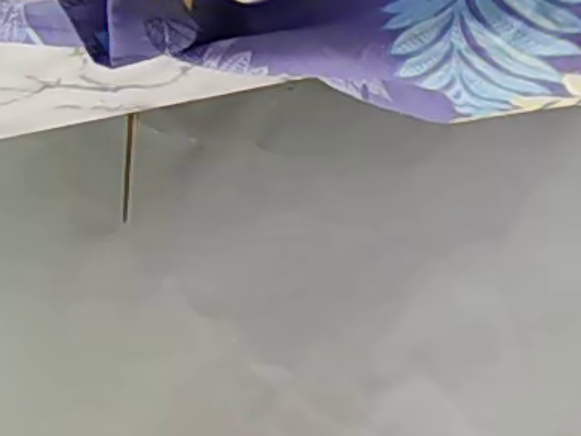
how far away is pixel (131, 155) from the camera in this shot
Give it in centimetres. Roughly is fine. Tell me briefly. The depth of pixel (131, 155) is 61 cm.
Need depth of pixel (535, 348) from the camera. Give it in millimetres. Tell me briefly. Along the camera's viewing axis, pixel (535, 348) is 593 mm out.
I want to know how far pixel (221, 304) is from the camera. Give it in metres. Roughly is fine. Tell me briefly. From the lens, pixel (221, 304) is about 0.58 m away.
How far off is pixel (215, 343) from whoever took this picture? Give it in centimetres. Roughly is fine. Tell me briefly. The depth of pixel (215, 343) is 58 cm.
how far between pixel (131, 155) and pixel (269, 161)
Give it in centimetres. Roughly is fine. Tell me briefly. Taking depth into account, pixel (131, 155) and pixel (269, 161) are 9 cm apart.
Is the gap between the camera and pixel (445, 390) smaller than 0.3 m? no
